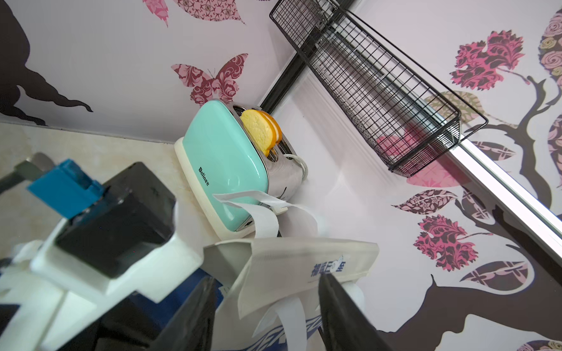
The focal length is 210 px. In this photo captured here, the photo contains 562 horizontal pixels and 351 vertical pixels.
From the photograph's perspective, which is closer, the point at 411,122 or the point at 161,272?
the point at 161,272

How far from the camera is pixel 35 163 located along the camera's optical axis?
6.9 cm

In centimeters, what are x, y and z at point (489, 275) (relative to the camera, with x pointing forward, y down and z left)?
(35.9, 14.3, -32.0)

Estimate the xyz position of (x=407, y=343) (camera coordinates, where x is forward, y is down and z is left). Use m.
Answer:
(0.429, 0.291, -0.233)

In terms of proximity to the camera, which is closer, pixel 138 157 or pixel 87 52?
pixel 87 52

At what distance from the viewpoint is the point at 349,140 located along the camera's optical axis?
0.51 m

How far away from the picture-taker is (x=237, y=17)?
16.60 inches

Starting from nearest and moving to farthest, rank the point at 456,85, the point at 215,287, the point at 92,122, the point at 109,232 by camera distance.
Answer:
the point at 109,232, the point at 215,287, the point at 456,85, the point at 92,122

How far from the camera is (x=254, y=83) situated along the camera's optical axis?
566mm

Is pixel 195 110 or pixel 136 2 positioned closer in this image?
pixel 136 2

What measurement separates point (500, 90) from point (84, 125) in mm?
782

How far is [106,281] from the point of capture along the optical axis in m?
0.08

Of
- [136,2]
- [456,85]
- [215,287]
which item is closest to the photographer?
[215,287]

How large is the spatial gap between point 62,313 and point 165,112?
20.64 inches

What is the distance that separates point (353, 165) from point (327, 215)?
13.1 cm

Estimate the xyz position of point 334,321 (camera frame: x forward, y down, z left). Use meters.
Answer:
(0.082, 0.050, -0.019)

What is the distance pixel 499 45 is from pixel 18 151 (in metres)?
0.78

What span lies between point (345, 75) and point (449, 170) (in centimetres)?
27.2

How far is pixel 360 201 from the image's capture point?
1.605 feet

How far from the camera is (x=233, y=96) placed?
1.868 feet

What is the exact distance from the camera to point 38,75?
0.34 meters

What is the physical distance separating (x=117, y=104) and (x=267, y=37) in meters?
0.37

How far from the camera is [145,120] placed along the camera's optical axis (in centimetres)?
50.3
